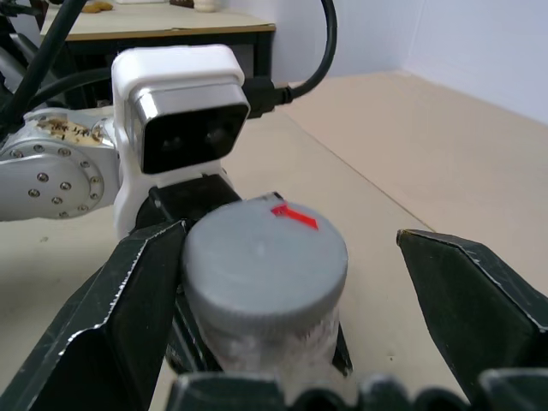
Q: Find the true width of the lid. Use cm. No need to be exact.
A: My estimate is 4 cm.
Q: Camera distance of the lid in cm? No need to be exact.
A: Approximately 9 cm.
